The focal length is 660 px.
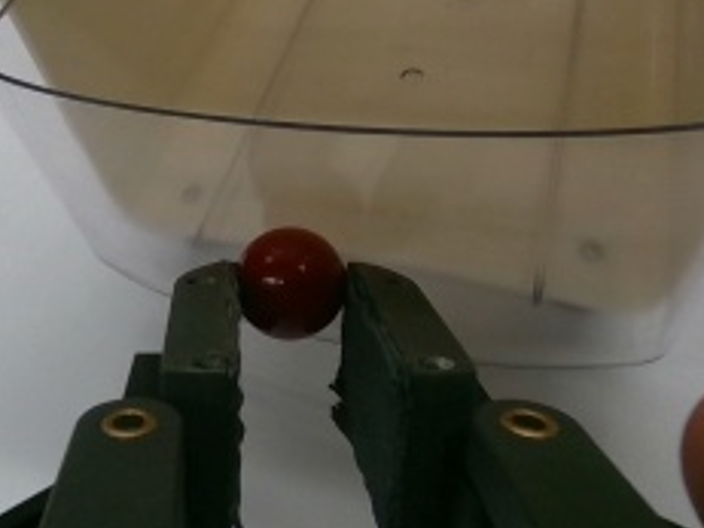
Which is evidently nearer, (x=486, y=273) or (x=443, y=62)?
(x=486, y=273)

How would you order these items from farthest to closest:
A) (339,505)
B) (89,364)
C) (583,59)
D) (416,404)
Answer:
(583,59) > (89,364) > (339,505) > (416,404)

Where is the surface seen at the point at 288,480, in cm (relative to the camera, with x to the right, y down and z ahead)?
(-1.4, 4.7, 14.3)

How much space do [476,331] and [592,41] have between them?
10.6 centimetres

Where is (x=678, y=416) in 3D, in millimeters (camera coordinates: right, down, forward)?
(65, 31, 146)

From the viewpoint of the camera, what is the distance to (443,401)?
76 mm

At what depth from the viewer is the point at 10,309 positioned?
0.177 m

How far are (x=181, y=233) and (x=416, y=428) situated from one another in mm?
123

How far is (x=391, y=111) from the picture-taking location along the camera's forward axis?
203 mm

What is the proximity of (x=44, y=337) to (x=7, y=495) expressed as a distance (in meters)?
0.043

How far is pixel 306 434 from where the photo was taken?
0.149 m

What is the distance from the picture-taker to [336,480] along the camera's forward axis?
14.3 cm

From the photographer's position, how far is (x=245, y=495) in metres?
0.142

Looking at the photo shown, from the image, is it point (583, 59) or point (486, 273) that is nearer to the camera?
point (486, 273)

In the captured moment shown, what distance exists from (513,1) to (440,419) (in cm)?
18.4

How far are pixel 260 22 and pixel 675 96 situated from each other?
130 millimetres

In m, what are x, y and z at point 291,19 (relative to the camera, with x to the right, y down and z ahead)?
(-0.022, -0.086, 0.234)

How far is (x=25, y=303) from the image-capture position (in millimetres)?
177

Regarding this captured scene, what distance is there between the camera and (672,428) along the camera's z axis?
0.475ft

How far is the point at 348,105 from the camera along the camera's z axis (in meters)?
0.207

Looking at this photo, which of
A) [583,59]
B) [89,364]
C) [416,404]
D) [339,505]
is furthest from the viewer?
[583,59]

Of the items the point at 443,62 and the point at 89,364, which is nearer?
the point at 89,364
